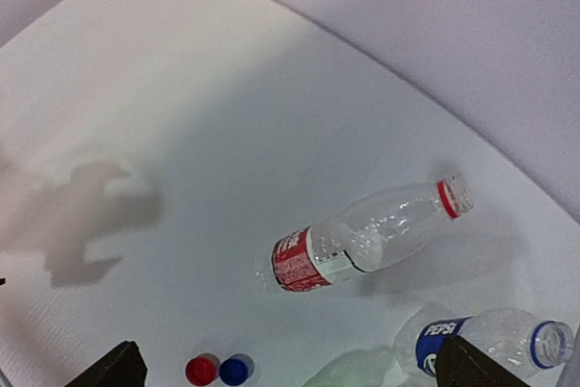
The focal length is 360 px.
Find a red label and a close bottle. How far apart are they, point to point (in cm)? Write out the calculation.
Red label: at (295, 272), depth ≈ 31.2 cm
Close bottle: at (324, 252), depth ≈ 28.8 cm
Difference across the image ≈ 3.3 cm
Depth difference = 31.2 - 28.8 = 2.4 cm
Straight-line distance = √(difference across the image² + depth difference²) = √(3.3² + 2.4²) = 4.1 cm
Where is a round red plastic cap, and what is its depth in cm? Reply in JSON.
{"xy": [200, 368], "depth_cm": 33.2}
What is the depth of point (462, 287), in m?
0.394
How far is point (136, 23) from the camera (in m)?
0.543
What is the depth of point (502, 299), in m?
0.389
